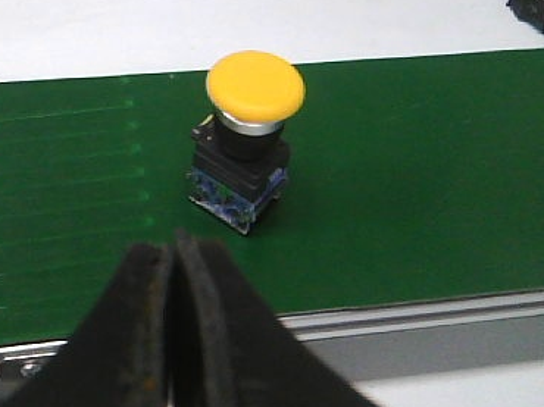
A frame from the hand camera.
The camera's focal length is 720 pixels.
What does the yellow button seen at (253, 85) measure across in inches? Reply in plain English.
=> For the yellow button seen at (253, 85), the width is 1.5 inches.
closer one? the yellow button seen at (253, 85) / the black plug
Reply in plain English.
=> The nearer to the camera, of the yellow button seen at (253, 85) and the black plug, is the yellow button.
